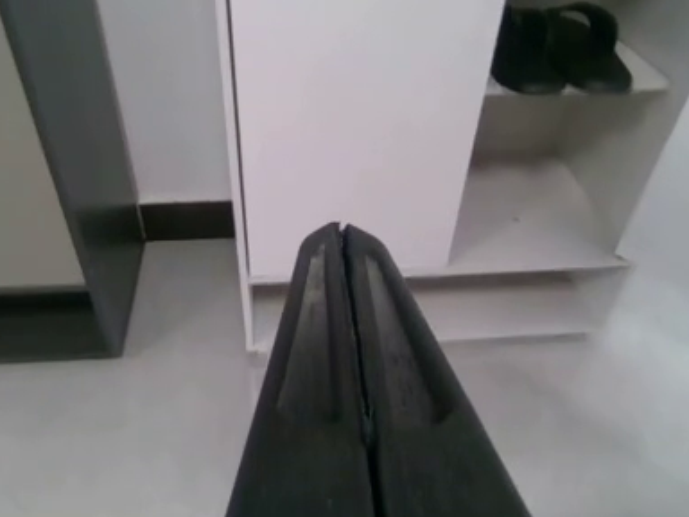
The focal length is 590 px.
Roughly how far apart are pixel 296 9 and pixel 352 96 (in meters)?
0.094

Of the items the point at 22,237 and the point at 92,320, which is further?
the point at 92,320

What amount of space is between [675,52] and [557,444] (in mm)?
443

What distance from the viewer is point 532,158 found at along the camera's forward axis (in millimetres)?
886

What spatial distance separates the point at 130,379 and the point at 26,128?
0.348 meters

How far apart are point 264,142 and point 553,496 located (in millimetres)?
491

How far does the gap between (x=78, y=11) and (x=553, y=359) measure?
70.8 centimetres

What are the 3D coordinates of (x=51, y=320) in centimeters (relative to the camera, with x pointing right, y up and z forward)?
(-38.2, -8.1, 74.6)

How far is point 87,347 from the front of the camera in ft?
2.393

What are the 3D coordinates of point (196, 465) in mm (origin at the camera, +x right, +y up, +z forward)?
(-169, -235, 663)

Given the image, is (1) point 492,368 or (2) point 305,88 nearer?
(2) point 305,88

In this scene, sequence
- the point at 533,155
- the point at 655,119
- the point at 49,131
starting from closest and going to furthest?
the point at 49,131, the point at 655,119, the point at 533,155

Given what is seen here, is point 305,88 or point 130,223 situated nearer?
point 305,88

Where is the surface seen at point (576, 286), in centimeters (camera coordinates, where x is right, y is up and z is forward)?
(31.1, -3.8, 83.8)

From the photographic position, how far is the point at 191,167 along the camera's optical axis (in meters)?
0.872

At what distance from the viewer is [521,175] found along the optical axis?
865 millimetres

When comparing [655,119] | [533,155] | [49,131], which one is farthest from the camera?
[533,155]

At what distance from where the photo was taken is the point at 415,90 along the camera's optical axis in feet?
1.829

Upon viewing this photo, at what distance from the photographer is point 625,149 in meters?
0.739

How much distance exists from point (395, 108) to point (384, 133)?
0.089 feet

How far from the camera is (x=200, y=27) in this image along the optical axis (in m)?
0.742

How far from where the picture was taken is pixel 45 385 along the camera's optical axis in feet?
2.362

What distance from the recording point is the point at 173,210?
90.6cm
